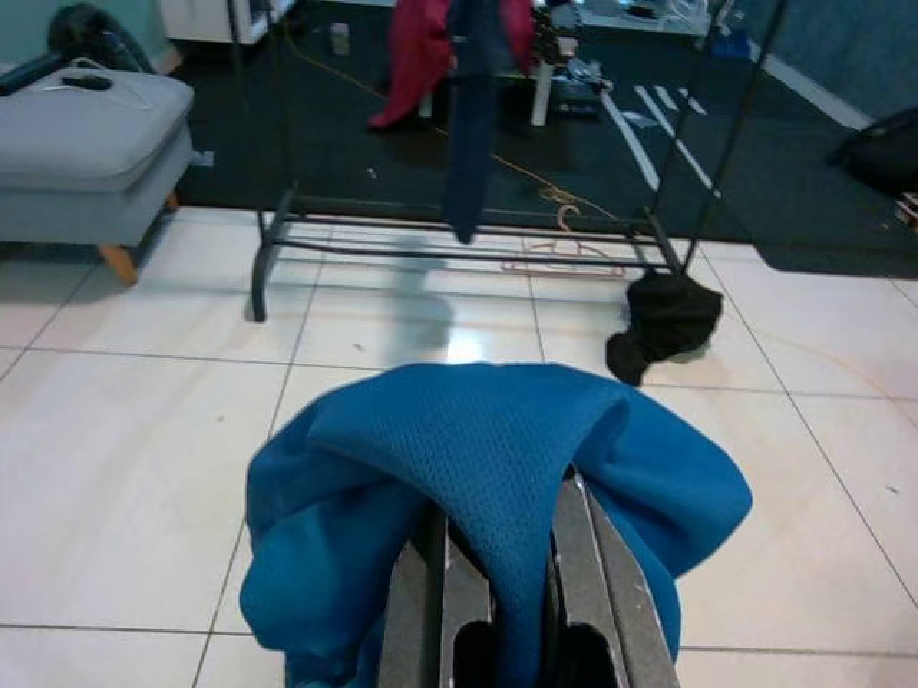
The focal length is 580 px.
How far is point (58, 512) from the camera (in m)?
0.92
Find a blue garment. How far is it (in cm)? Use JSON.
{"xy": [479, 437], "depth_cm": 8.3}
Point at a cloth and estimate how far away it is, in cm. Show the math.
Position in the image: (686, 301)
Opposite edges: (649, 366), (685, 275)
Size in the image = sqrt((685 - 649)^2 + (366 - 275)^2) = 98 px
Actual size ≈ 22.1 cm
Distance = focal length * actual size / size in the image = 580 * 22.1 / 98 = 130.8 cm
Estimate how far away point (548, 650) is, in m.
0.07
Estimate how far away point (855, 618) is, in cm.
87.9
